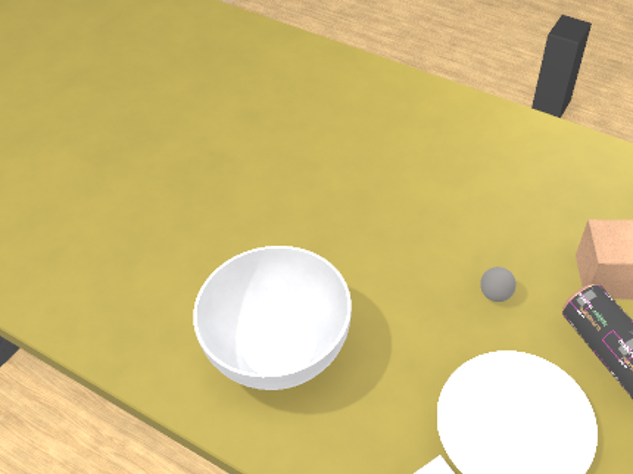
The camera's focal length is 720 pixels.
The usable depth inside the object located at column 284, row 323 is 0.07 metres.
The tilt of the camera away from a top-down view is 40 degrees.
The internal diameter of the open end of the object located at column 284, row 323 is 0.15 metres.
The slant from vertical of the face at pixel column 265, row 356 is 90 degrees.
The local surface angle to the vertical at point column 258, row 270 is 16 degrees.
